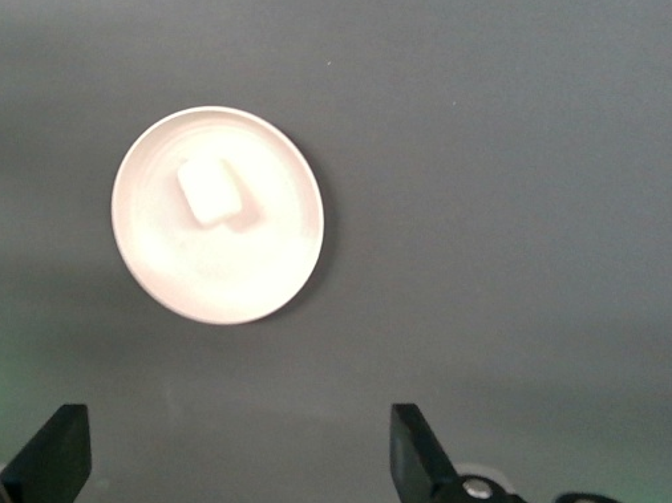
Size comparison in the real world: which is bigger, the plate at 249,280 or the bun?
plate
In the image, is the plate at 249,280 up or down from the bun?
down
